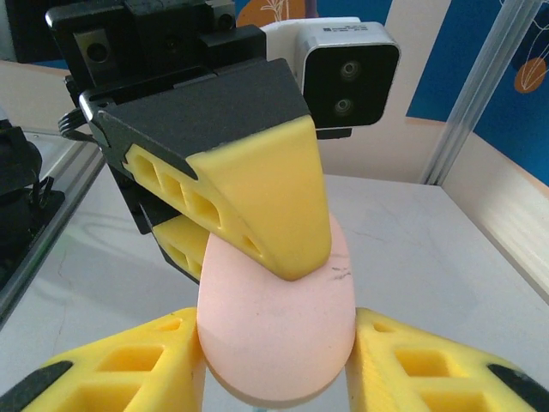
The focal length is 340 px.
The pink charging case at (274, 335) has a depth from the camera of 7.7 centimeters.
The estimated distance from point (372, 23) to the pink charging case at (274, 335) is 13.7 centimeters.
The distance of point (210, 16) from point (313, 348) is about 10.5 centimeters.
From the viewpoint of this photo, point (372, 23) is 14.6 centimeters away.
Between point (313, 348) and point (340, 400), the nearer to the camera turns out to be point (313, 348).
